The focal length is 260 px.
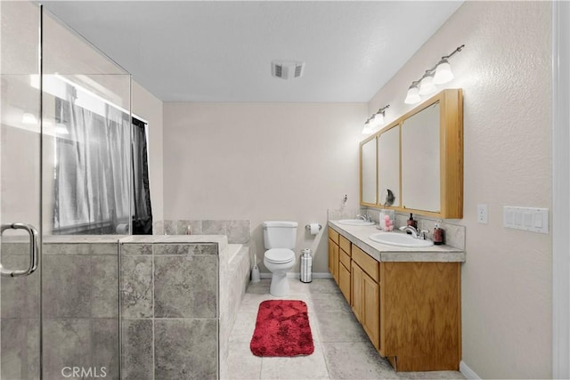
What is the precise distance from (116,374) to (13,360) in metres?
0.46

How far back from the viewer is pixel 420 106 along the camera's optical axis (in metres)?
2.05

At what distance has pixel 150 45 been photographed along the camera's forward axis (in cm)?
221

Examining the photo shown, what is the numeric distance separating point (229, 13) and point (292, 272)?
300 centimetres

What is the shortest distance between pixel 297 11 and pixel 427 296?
2.11 meters

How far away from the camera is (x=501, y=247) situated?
1.41 metres

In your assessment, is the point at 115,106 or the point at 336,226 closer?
the point at 115,106

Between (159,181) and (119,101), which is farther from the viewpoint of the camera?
(159,181)

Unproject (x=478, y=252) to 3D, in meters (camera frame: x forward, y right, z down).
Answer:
(1.58, 1.18, 0.38)

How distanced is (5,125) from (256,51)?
185 cm

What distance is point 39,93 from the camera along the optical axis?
99 centimetres

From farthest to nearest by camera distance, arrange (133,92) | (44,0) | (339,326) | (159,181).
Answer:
(159,181) → (133,92) → (339,326) → (44,0)

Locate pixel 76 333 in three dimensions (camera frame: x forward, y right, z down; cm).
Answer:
(117, -93, 64)

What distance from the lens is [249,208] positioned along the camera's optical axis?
359cm

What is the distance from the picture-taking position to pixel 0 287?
90 cm

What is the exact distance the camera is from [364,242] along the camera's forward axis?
2012mm

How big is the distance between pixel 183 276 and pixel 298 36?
191 cm

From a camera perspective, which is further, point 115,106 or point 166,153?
point 166,153

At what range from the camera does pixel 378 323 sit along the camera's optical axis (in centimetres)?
179

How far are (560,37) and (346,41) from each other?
135cm

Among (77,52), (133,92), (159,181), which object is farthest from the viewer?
(159,181)

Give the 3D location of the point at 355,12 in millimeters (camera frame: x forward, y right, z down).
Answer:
(1802, 490, -1226)

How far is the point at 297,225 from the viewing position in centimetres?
343
